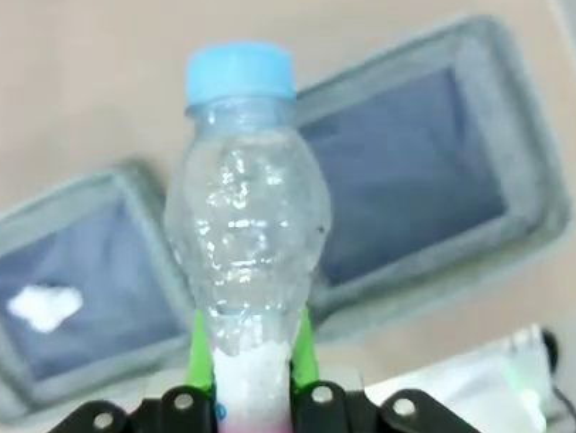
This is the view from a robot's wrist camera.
* **the surface at (508, 92) ↔ the blue cap at (240, 77) distance:** 42.2cm.
* **direct distance the surface at (458, 128)–the surface at (292, 237):** 42.7cm.
* **the surface at (508, 92) vs the blue cap at (240, 77) nearer:** The blue cap at (240, 77).
